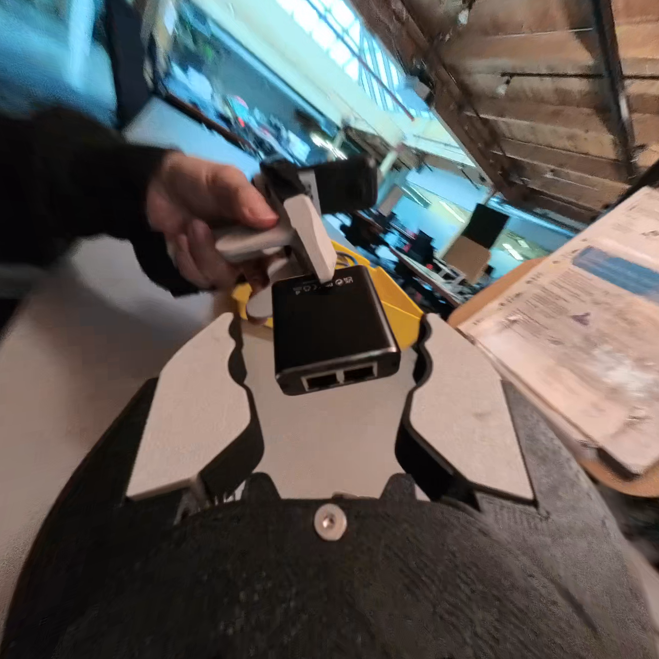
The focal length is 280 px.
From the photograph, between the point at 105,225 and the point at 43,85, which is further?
the point at 43,85

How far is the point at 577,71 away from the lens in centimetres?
336.5

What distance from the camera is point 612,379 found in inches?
15.14

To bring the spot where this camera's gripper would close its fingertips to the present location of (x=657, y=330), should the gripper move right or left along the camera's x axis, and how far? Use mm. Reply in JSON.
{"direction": "right", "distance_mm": 463}

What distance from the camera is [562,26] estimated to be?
3.013m

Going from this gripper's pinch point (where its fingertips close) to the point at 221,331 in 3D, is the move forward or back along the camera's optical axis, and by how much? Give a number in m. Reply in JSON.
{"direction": "back", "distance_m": 0.036}

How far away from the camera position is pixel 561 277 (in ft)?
1.566

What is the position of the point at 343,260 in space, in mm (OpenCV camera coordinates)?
(24, -116, 466)

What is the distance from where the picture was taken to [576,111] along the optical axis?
3.904 m

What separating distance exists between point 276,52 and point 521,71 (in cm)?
393.9

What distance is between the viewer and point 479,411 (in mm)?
76

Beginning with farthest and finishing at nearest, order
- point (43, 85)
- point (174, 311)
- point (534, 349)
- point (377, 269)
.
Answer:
point (43, 85) → point (377, 269) → point (534, 349) → point (174, 311)

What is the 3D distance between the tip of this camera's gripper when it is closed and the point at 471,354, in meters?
0.071

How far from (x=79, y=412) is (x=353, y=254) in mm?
454

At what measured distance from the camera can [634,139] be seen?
3.410m

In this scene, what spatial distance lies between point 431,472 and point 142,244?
0.235 m

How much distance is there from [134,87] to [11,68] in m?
3.404

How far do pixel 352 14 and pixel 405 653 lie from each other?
6.796m

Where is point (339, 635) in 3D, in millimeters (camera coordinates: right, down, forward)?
(1, 42, 38)

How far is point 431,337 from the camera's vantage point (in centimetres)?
10.6

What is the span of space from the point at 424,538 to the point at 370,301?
9.4 centimetres

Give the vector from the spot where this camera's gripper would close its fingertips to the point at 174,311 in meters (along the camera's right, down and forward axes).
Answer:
(-0.164, -0.011, 0.146)

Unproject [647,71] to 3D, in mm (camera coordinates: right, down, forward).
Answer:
(3290, -2666, 2857)

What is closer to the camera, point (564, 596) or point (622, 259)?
point (564, 596)

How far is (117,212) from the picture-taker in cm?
20.9

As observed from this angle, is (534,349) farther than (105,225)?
Yes

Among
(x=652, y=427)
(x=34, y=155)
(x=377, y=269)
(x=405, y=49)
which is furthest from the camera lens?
(x=405, y=49)
